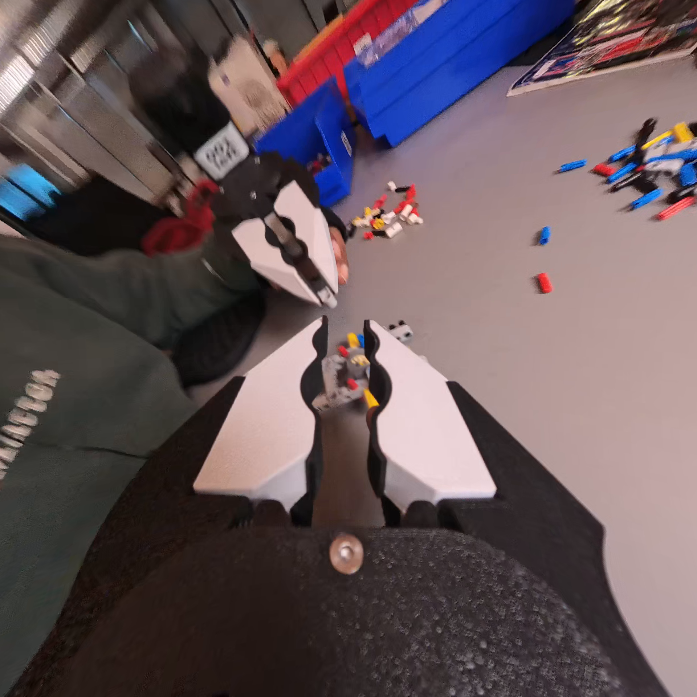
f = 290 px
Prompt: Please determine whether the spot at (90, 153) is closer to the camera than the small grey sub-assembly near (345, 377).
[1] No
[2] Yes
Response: 1

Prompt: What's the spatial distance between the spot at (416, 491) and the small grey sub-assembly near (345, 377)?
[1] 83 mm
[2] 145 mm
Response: 2

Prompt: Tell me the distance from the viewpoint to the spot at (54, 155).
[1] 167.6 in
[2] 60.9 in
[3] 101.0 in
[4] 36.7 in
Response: 1

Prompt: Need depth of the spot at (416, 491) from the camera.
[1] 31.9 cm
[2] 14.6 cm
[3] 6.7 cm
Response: 3

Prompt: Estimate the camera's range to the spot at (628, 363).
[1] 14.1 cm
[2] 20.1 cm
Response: 1

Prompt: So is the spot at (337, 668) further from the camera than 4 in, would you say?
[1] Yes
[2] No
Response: 2

